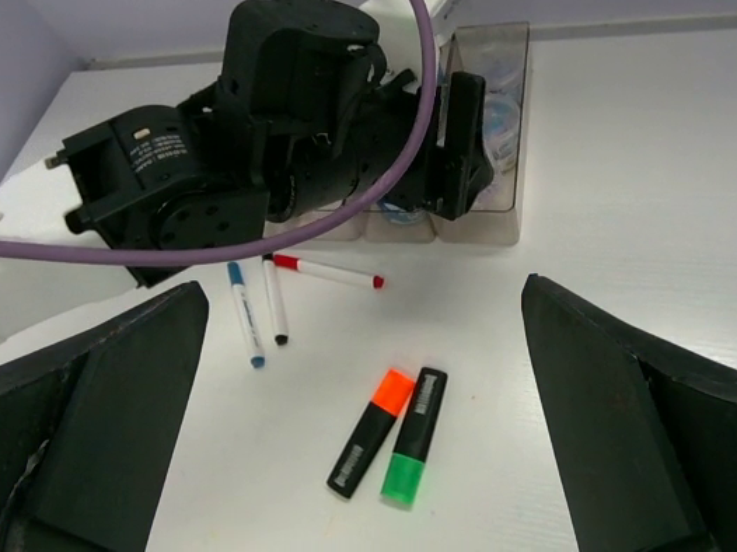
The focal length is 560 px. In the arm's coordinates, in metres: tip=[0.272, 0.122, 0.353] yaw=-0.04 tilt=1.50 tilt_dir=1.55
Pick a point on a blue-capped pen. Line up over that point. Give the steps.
Blue-capped pen: at (244, 310)
Going straight down, the gripper lands at: (507, 496)
Gap right in the picture ≈ -0.235 m
Gap up in the picture ≈ 0.179 m
Picture right, in the arm's axes = (cos(yaw), sin(yaw)) = (cos(-0.04), sin(-0.04)) = (0.999, -0.040)
Picture up, in the arm's axes = (-sin(yaw), cos(yaw)) = (0.040, 0.999)
Move = gap right · picture right + gap up · picture up = -0.235 · (0.999, -0.040) + 0.179 · (0.040, 0.999) = (-0.228, 0.188) m
Goal = tip + move = (0.272, 0.122) + (-0.228, 0.188) = (0.044, 0.310) m
Distance to move = √((-0.228)² + 0.188²) = 0.296 m
Lined up before moving (within 0.02 m)? 0.296 ≥ 0.02, so no
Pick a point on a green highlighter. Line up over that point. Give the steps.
Green highlighter: at (418, 425)
Going straight down, the gripper lands at: (507, 496)
Gap right in the picture ≈ -0.062 m
Gap up in the picture ≈ 0.053 m
Picture right, in the arm's axes = (cos(yaw), sin(yaw)) = (cos(-0.04), sin(-0.04)) = (0.999, -0.040)
Picture up, in the arm's axes = (-sin(yaw), cos(yaw)) = (0.040, 0.999)
Move = gap right · picture right + gap up · picture up = -0.062 · (0.999, -0.040) + 0.053 · (0.040, 0.999) = (-0.060, 0.055) m
Goal = tip + move = (0.272, 0.122) + (-0.060, 0.055) = (0.212, 0.177) m
Distance to move = √((-0.060)² + 0.055²) = 0.081 m
Lined up before moving (within 0.02 m)? 0.081 ≥ 0.02, so no
